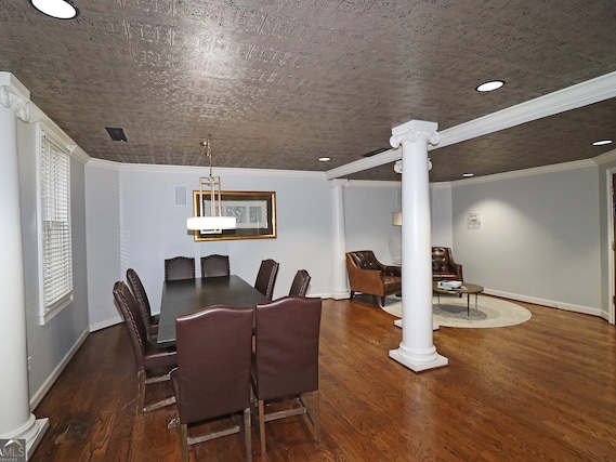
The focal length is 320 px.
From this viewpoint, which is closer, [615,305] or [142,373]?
[142,373]

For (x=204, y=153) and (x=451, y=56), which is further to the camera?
(x=204, y=153)

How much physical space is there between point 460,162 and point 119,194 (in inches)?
199

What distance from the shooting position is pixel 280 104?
99.8 inches

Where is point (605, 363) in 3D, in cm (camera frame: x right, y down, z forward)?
(299, 133, 323)

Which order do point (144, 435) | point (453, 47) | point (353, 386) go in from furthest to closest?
1. point (353, 386)
2. point (144, 435)
3. point (453, 47)

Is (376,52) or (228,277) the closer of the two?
(376,52)

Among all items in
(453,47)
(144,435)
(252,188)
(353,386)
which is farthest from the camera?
(252,188)

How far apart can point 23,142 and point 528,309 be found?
6.75m

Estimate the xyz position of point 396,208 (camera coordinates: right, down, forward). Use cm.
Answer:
(190, -49, 681)

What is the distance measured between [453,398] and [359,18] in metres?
2.80

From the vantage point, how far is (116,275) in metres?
4.62

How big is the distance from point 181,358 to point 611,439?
2769mm

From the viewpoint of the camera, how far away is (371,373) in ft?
10.1

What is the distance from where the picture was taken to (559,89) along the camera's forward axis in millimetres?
2339

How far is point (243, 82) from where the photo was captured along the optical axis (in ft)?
7.03

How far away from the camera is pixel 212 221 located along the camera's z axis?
3028mm

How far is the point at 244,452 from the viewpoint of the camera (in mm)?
2029

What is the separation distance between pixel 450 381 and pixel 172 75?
3.34 meters

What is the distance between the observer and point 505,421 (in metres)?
2.30

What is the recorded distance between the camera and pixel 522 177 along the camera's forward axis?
5.65 meters

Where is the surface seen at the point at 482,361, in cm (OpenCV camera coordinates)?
(180, 135, 329)

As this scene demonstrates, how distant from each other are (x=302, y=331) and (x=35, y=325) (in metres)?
2.36
